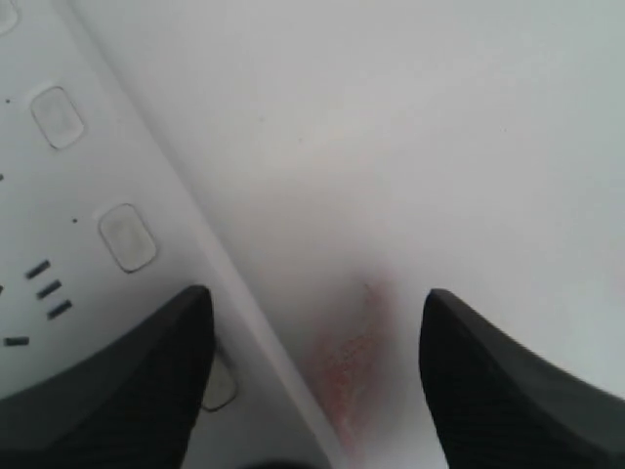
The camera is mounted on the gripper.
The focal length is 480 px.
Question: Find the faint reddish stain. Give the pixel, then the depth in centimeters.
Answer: [347, 362], 13.8 centimeters

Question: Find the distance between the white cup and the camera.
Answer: white cup not visible

